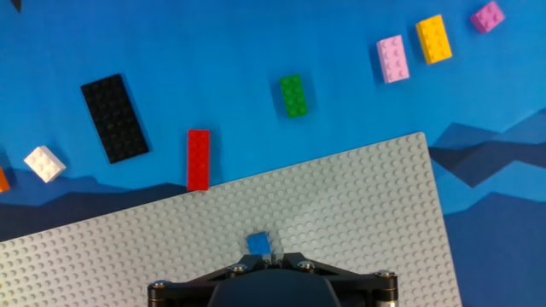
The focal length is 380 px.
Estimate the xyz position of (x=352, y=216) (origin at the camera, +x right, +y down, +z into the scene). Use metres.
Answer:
(0.063, 0.047, 0.318)

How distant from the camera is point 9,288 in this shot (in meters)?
0.321

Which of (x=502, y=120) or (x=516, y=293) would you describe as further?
(x=516, y=293)

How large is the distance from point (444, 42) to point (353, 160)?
0.368ft

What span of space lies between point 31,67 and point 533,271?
0.444 meters

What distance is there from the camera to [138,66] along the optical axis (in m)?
0.300

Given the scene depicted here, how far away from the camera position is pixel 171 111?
1.002ft

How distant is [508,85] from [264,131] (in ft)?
0.646

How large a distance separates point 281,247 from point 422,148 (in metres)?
0.140

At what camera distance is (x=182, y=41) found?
29.8 centimetres

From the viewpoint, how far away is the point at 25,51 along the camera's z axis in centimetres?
29.8

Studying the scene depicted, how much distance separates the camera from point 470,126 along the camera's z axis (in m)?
0.311

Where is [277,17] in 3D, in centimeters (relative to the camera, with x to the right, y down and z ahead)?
(0.1, -10.9, 29.7)

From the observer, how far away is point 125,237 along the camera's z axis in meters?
0.317

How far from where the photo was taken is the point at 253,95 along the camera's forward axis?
0.305 m

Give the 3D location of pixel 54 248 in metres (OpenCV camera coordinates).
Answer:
(-0.182, 0.073, 0.317)

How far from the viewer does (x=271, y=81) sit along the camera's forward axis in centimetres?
30.3

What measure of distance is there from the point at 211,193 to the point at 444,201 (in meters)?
0.192

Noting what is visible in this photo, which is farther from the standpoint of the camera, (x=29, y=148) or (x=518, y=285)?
(x=518, y=285)

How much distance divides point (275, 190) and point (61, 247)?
181 millimetres

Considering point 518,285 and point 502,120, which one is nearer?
point 502,120
